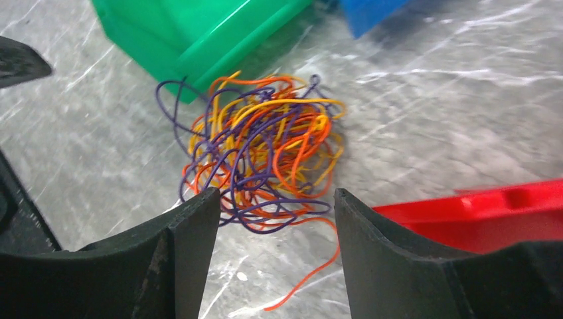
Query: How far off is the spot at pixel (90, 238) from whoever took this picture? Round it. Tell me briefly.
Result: 28 cm from the camera.
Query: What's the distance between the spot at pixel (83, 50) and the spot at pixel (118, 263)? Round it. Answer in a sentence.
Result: I'd say 34 cm.
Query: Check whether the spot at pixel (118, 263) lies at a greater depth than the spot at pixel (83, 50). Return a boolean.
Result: False
